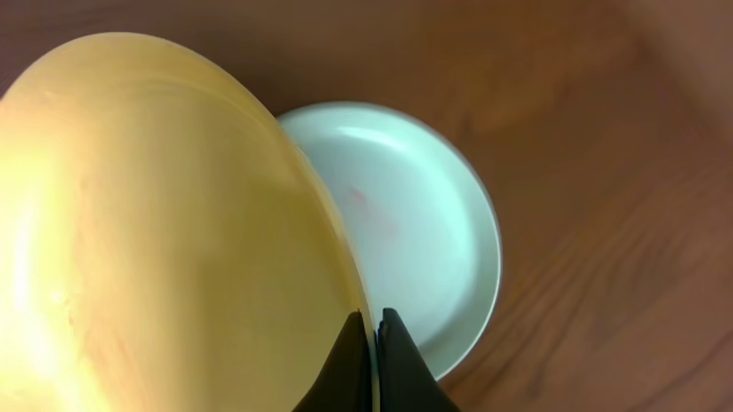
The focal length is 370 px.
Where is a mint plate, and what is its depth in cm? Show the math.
Position in the image: (424, 229)
Edges: (358, 103), (472, 347)
Apparent size = sqrt((472 - 358)^2 + (347 - 103)^2) = 269 px
True size: about 18.2 cm
Depth = focal length * true size / apparent size = 370 * 18.2 / 269 = 25.0 cm
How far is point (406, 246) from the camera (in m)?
0.255
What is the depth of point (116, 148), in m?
0.121
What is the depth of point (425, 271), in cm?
25.2
